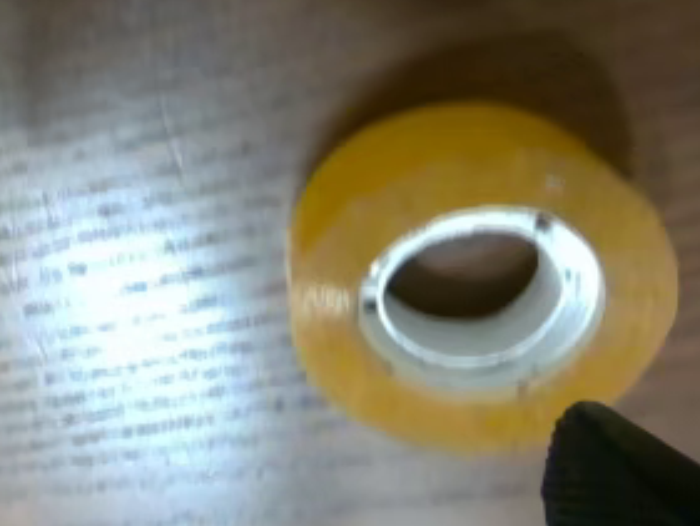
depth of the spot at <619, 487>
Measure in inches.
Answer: About 3.5 inches from the camera.
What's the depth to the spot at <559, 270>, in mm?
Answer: The depth is 135 millimetres.
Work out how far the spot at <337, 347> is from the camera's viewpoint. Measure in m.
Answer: Approximately 0.130 metres.
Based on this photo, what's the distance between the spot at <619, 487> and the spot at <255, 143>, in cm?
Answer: I get 7.2 centimetres.
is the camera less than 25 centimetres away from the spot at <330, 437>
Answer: yes
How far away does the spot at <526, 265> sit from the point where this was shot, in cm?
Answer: About 14.5 centimetres from the camera.
